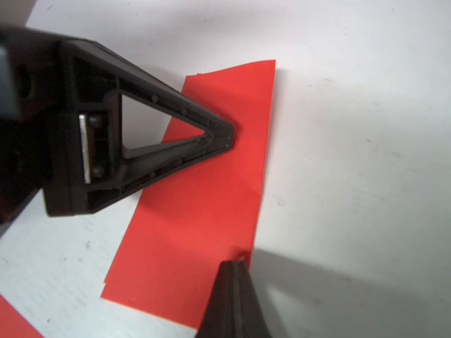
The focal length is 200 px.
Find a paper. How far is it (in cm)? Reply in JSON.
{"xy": [193, 222], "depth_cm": 11.1}
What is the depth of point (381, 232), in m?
0.097
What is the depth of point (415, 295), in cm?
8.5
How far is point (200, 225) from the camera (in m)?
0.110
